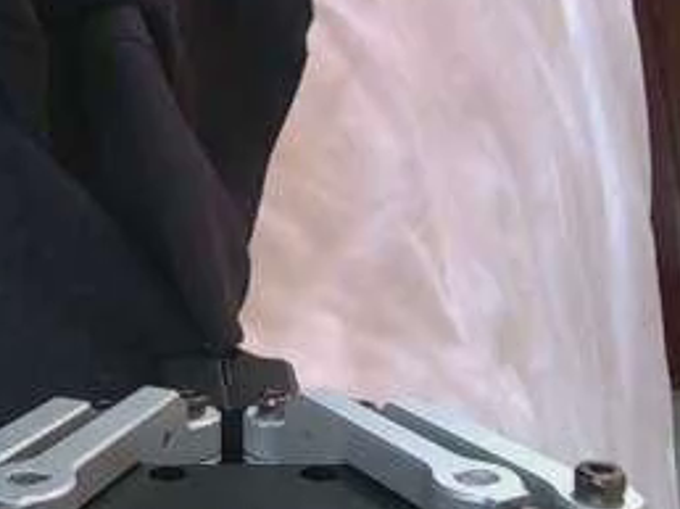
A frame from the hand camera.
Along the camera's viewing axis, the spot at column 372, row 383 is 0.52 meters out.
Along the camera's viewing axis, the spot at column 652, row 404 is 1.21 meters out.
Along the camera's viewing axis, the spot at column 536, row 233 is 0.83 meters out.
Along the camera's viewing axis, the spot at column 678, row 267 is 2.78 meters out.
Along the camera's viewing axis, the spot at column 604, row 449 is 0.92 meters out.
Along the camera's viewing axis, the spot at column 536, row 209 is 0.84 meters out.
